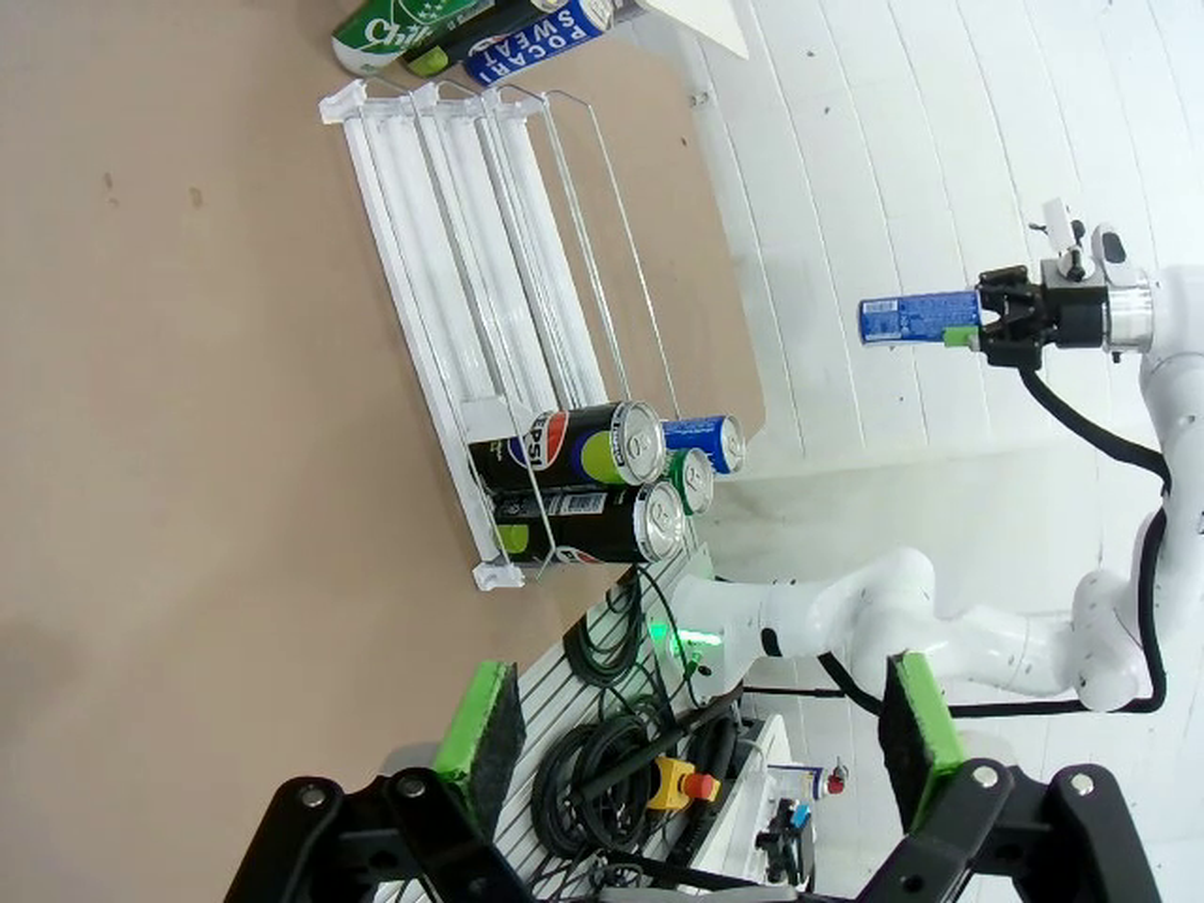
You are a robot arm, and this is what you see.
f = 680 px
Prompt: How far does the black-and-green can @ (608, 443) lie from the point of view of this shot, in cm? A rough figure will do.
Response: Roughly 42 cm.

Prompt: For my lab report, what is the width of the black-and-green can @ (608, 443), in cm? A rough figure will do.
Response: Roughly 5 cm.

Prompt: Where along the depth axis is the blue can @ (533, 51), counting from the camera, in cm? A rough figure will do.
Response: Roughly 50 cm.

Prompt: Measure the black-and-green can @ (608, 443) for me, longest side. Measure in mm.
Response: Roughly 139 mm.

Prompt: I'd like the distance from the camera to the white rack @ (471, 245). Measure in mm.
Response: Roughly 518 mm.

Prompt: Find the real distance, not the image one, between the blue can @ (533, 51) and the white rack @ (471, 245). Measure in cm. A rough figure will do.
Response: Roughly 18 cm.

